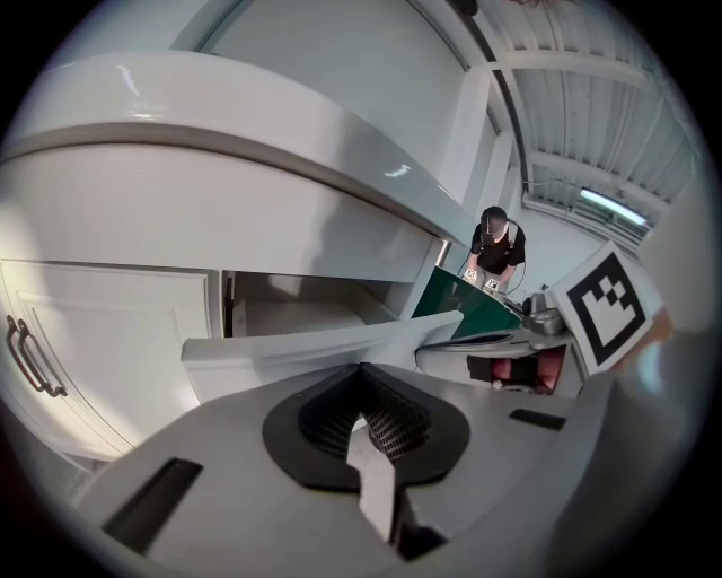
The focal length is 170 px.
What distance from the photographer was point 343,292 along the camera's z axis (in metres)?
0.389

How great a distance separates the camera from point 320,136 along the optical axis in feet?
0.276

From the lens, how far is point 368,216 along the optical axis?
17.5cm

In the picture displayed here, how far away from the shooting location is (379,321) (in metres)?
0.327

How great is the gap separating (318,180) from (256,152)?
0.177 feet

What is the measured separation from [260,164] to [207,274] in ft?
0.313

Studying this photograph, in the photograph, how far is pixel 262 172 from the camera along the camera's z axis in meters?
0.103

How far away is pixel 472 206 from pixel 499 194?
1.244ft

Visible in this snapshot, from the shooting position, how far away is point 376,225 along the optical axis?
0.186 m

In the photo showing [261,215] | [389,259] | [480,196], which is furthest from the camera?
[480,196]

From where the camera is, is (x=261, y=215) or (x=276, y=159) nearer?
(x=276, y=159)

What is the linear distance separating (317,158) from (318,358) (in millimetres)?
125

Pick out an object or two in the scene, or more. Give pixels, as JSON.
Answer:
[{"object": "handle", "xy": [28, 358]}, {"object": "person", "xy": [496, 244]}]

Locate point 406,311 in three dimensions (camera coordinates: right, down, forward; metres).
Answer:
(0.093, 0.049, 0.318)

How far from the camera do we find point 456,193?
39.81 inches

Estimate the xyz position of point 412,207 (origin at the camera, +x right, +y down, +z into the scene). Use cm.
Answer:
(5.3, -7.7, 15.4)

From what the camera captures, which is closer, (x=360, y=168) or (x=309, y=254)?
(x=360, y=168)

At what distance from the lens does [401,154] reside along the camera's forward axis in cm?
12.0
